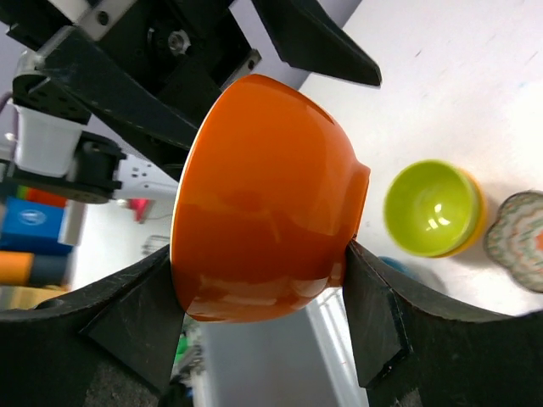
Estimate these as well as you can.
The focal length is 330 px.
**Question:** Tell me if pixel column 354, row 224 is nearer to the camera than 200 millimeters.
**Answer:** Yep

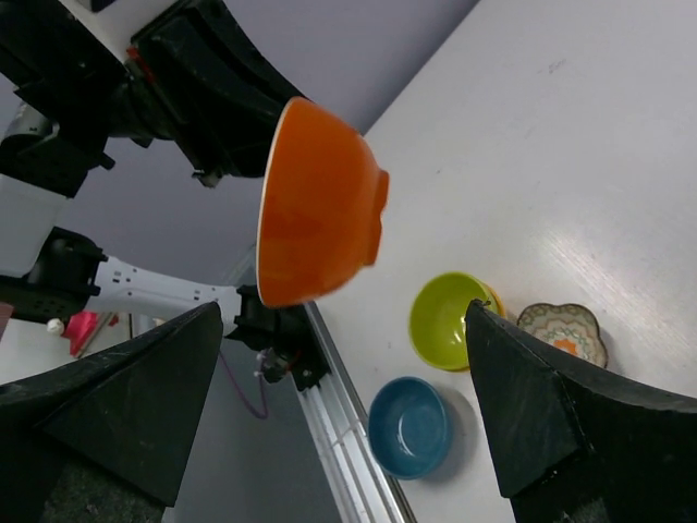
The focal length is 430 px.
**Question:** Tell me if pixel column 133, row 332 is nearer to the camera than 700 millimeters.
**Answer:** Nope

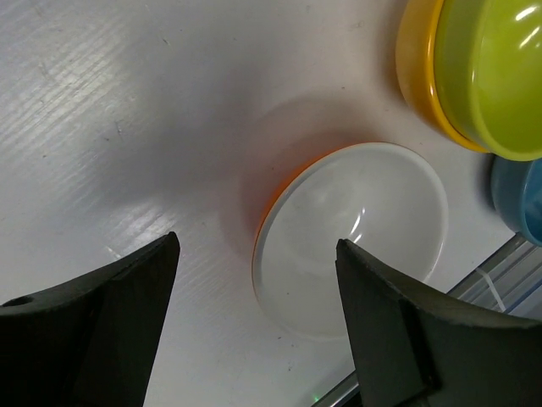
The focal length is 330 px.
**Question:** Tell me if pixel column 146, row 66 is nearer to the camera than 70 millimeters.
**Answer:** Nope

